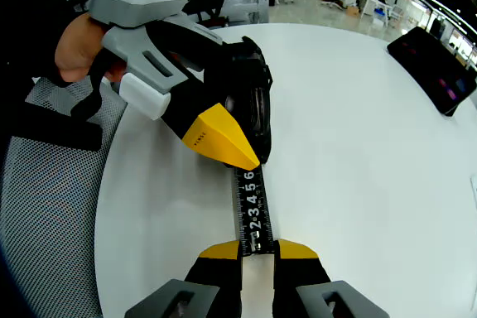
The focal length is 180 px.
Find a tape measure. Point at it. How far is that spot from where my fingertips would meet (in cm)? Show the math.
Where the fingertips would meet: pixel (264, 233), depth ~ 12.5 cm
Tape measure: pixel (252, 212), depth ~ 11.5 cm
Forward = object depth - fingertip depth = 11.5 - 12.5 = -1.0 cm
Right of the fingertips ~ -0.9 cm
Down from the fingertips ~ -2.2 cm
Distance = sqrt(forward**2 + right**2 + down**2) = sqrt((-1.0)**2 + (-0.9)**2 + (-2.2)**2) = 2.6 cm
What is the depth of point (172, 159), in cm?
17.0
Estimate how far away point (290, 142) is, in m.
0.18
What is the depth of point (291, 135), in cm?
18.0
